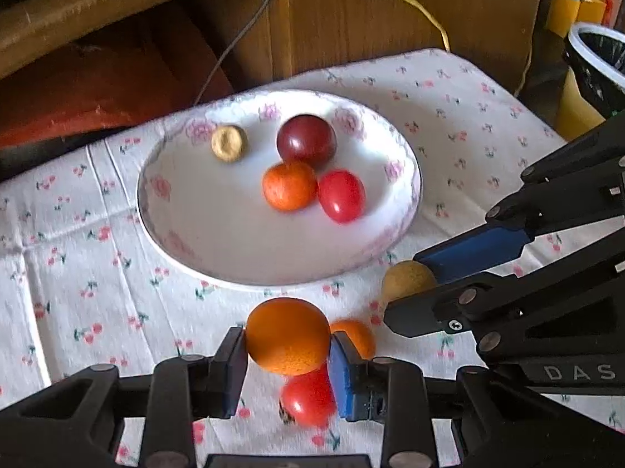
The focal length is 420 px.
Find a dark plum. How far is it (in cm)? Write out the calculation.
Position in the image: (306, 140)
Endpoints: (278, 133), (335, 147)
Size in pixels = sqrt((335 - 278)^2 + (147 - 133)^2) = 59 px
True size: about 4.0 cm
Distance from the camera = focal length * true size / size in pixels = 420 * 4.0 / 59 = 28.5 cm
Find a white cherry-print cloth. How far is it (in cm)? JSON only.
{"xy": [34, 257], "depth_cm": 25.9}
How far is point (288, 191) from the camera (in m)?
0.254
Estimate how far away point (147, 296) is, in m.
0.241
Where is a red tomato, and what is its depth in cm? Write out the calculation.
Position in the image: (341, 196)
Endpoints: (341, 170), (341, 223)
Size in pixels = 223 - 170 = 53 px
True size: about 3.3 cm
Distance from the camera = focal length * true size / size in pixels = 420 * 3.3 / 53 = 26.2 cm
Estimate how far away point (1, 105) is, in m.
0.299
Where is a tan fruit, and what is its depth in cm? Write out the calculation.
Position in the image: (228, 142)
Endpoints: (210, 142), (246, 145)
Size in pixels = sqrt((246 - 210)^2 + (145 - 142)^2) = 36 px
True size: about 2.6 cm
Distance from the camera = focal length * true size / size in pixels = 420 * 2.6 / 36 = 30.3 cm
